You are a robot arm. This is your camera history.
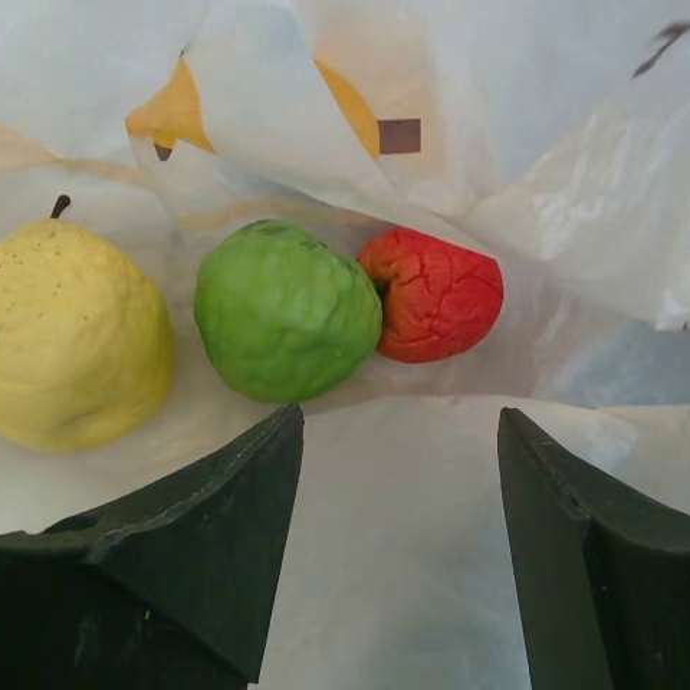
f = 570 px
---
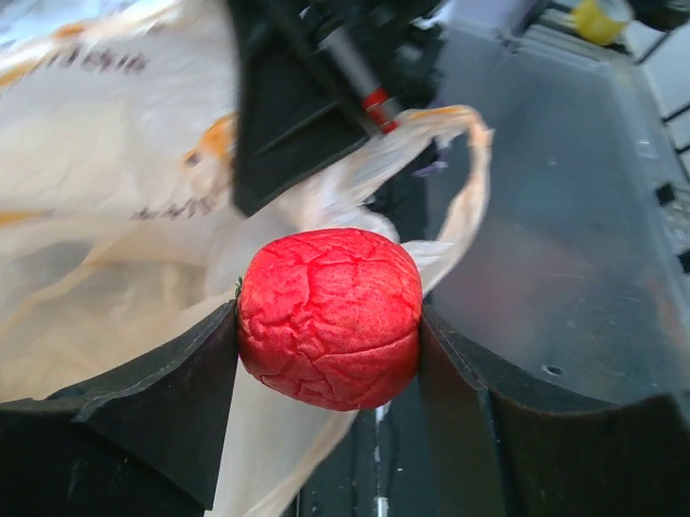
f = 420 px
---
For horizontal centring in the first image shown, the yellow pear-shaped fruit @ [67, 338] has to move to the right.
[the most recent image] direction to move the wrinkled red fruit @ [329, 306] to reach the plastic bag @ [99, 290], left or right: left
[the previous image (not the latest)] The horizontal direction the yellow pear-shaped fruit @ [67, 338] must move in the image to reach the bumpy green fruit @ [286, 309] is right.
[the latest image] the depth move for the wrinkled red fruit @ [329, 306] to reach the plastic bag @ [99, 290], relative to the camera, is farther
